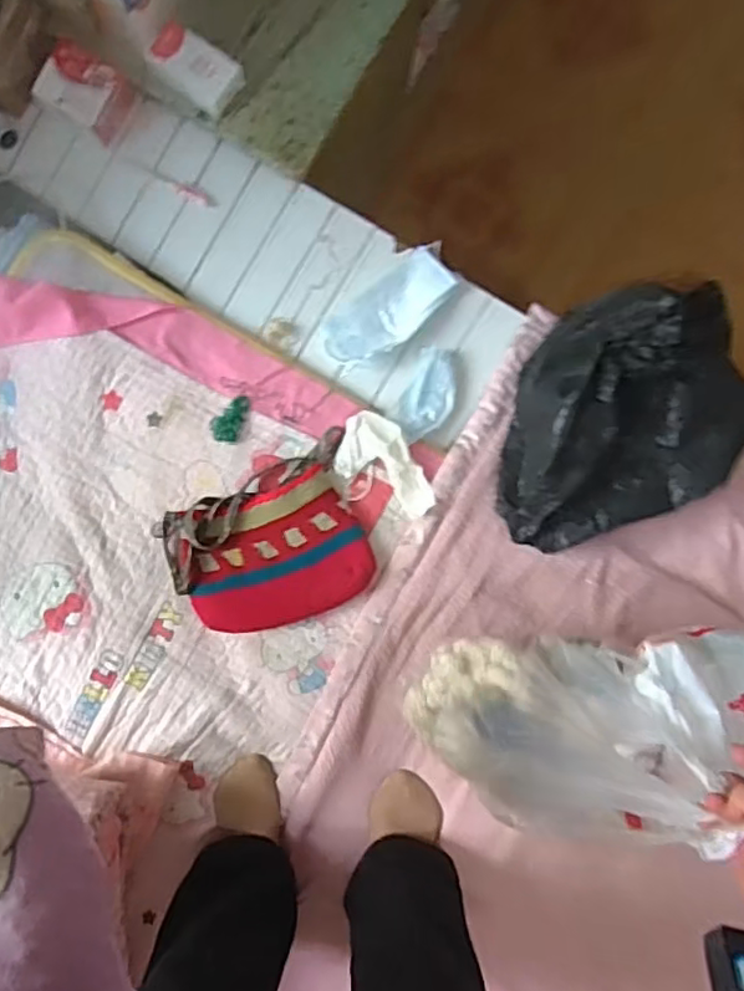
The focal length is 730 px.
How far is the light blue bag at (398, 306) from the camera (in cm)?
90.7
